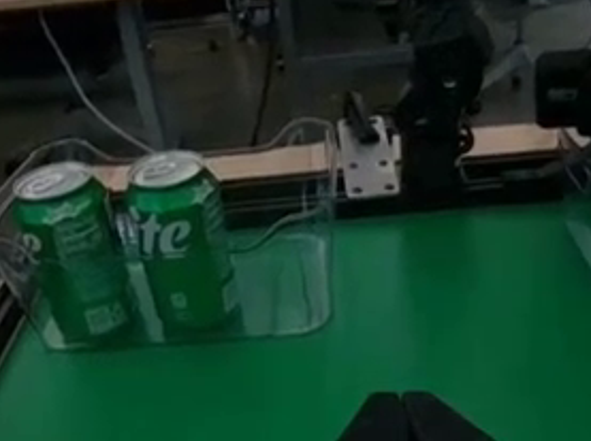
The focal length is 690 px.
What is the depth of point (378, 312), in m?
0.54
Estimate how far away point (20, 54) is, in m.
2.53
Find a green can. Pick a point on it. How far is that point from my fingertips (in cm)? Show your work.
Where the fingertips would meet: pixel (393, 428), depth ≈ 11.0 cm
Green can: pixel (176, 190), depth ≈ 45.8 cm
Forward = object depth - fingertip depth = 45.8 - 11.0 = 34.8 cm
Right of the fingertips ≈ -11.2 cm
Down from the fingertips ≈ -9.7 cm
Straight-line distance = sqrt(forward^2 + right^2 + down^2) = sqrt(34.8^2 + (-11.2)^2 + (-9.7)^2) = 37.8 cm
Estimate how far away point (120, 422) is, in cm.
46.3
